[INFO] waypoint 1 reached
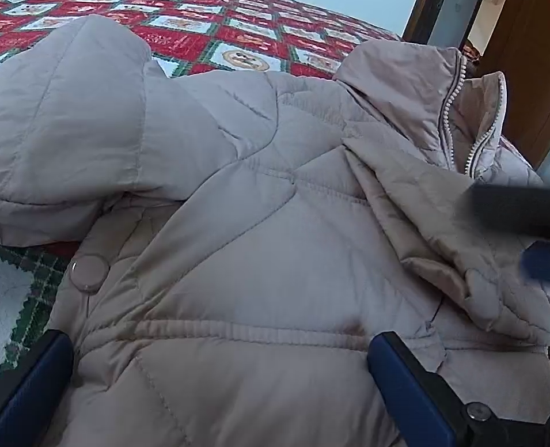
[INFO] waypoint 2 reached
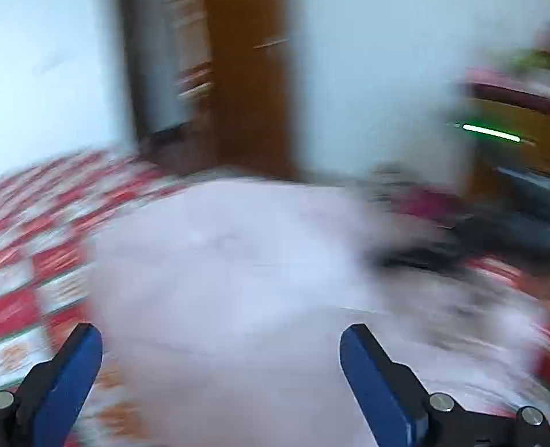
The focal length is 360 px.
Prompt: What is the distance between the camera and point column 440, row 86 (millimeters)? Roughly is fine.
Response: 1452

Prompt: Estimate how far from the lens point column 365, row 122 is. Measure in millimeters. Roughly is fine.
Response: 1859

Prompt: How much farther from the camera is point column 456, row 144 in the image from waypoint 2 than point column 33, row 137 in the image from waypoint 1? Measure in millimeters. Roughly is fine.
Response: 1389

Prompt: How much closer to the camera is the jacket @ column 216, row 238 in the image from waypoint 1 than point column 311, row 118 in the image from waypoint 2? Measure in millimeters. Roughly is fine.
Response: 1996

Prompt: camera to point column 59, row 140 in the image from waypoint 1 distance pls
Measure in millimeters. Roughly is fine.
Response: 115

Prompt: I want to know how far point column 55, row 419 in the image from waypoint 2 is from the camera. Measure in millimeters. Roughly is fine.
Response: 63

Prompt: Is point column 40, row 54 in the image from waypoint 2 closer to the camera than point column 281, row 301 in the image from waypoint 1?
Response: nope

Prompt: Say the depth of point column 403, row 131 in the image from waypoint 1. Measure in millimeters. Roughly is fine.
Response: 263

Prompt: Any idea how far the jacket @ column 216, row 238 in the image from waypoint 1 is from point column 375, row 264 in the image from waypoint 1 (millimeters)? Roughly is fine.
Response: 64

